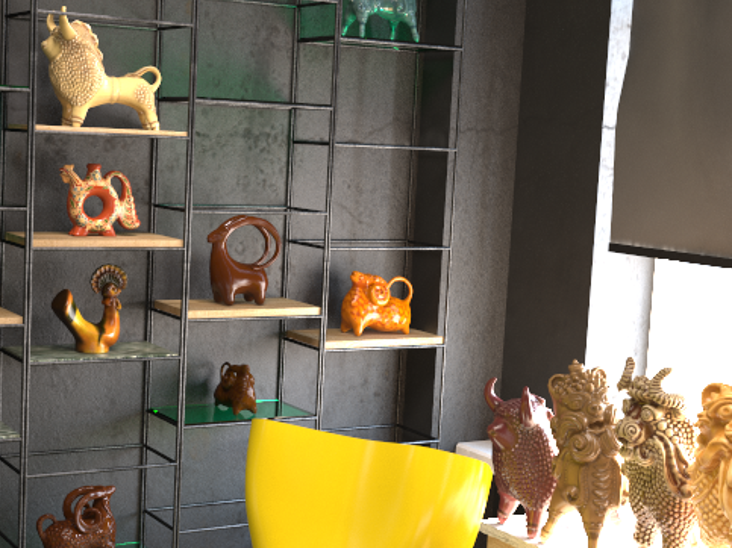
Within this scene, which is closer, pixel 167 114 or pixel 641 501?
pixel 641 501

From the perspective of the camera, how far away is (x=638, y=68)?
430 cm

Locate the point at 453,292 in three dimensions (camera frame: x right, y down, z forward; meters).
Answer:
(0.31, 0.07, 4.74)

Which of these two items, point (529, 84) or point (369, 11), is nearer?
point (369, 11)

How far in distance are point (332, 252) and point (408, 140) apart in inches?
19.5

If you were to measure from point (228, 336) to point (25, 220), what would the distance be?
81 cm

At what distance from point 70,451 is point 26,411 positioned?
404 mm

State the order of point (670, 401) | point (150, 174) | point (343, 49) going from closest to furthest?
point (670, 401) → point (150, 174) → point (343, 49)

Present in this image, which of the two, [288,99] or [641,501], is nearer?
[641,501]

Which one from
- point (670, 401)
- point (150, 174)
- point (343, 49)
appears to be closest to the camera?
point (670, 401)

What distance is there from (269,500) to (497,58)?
6.56 ft

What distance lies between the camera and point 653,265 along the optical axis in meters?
4.64

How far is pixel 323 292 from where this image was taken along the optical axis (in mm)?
4349

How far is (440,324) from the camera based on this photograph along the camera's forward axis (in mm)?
4728

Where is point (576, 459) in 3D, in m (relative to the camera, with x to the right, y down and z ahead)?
(0.56, 0.50, 3.60)

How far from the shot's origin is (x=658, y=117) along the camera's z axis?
4.22 meters

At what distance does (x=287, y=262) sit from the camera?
457 centimetres

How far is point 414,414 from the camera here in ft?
15.9

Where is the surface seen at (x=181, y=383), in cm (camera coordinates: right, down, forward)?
(-57, 34, 411)

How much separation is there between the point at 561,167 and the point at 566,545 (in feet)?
4.65

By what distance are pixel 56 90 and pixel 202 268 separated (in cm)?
81

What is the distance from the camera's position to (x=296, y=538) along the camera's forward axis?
339 cm

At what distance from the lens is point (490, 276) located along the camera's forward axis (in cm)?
482
